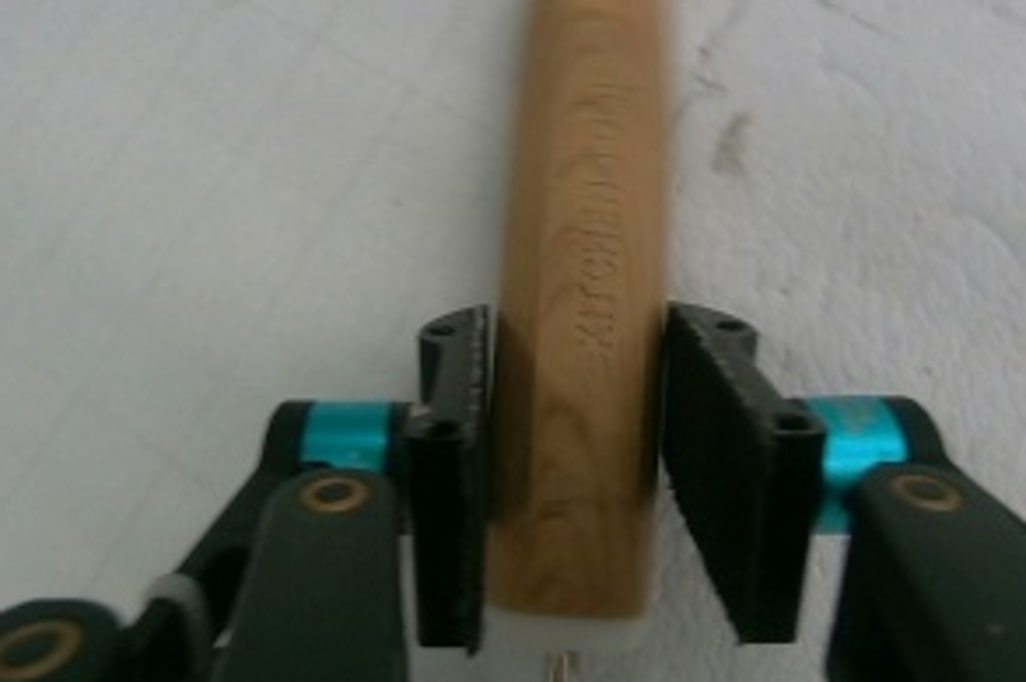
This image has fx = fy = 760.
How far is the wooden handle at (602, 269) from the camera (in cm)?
9.6
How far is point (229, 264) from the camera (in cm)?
12.1
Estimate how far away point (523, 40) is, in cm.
12.4
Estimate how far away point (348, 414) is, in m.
0.084
